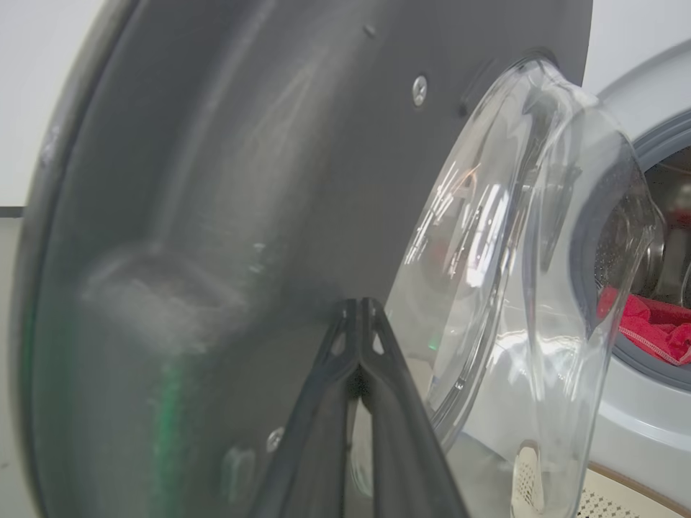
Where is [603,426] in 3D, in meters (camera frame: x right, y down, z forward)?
(0.363, 0.235, 0.455)

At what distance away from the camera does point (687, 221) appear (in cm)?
60.9

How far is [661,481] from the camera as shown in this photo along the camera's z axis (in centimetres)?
43.0

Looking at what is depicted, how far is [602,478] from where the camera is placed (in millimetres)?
470

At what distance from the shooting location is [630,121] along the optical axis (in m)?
0.359

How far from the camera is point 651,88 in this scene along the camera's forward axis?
1.116ft

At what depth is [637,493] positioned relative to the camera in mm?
445

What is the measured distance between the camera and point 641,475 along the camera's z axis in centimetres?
44.5

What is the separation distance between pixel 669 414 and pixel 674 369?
0.069m

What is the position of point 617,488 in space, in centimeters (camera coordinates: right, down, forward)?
(39.6, 33.4, 46.1)

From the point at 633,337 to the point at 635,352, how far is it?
0.78 inches

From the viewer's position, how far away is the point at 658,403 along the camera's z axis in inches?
16.62

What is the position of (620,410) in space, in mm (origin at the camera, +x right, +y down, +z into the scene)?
(385, 212, 452)

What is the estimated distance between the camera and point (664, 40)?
1.021 ft
